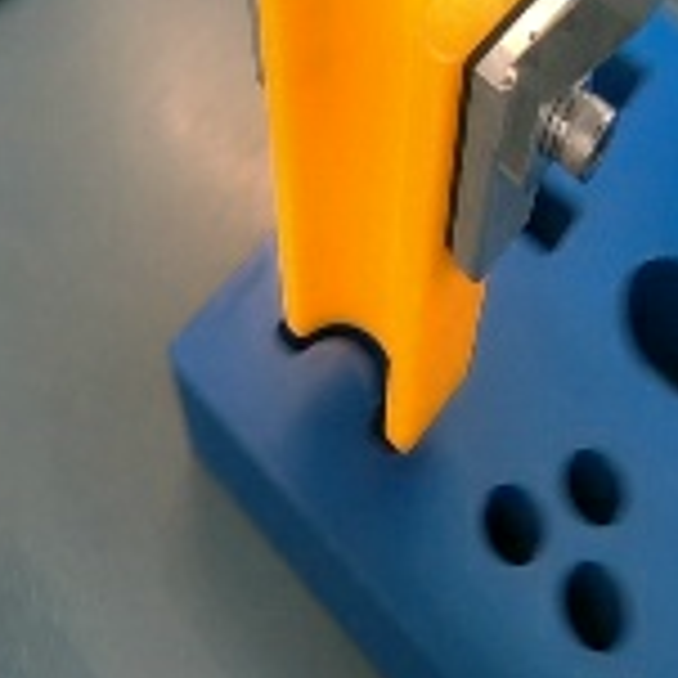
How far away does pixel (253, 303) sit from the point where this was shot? 228 millimetres
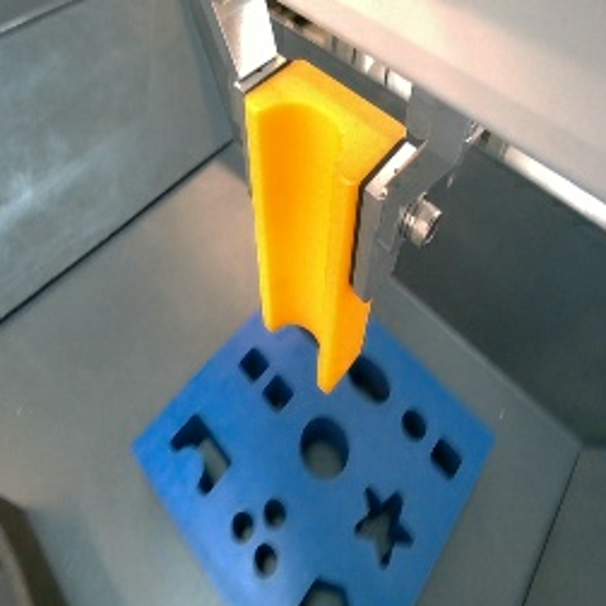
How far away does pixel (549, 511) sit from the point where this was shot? 351 millimetres
